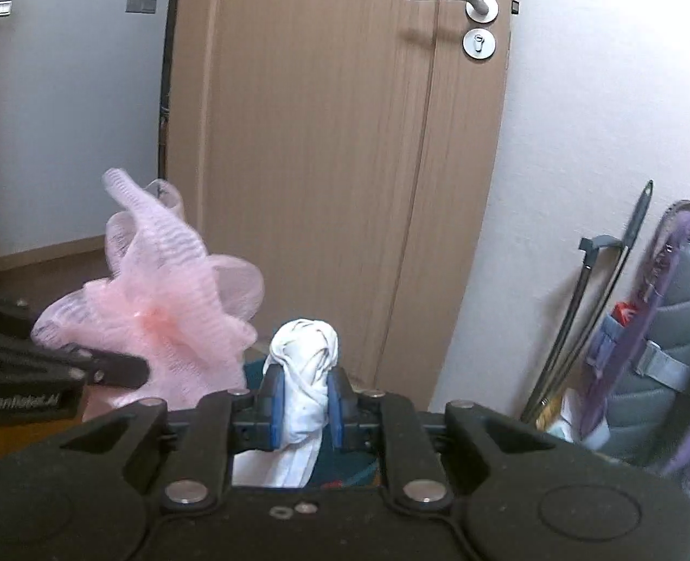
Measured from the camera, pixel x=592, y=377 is 52.7 centimeters away.
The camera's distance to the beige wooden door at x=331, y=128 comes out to 72.1 centimeters.
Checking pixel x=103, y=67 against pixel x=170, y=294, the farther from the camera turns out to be pixel x=103, y=67.
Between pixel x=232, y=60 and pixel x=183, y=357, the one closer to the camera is pixel x=183, y=357.
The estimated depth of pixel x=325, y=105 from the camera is 71.2 centimeters.
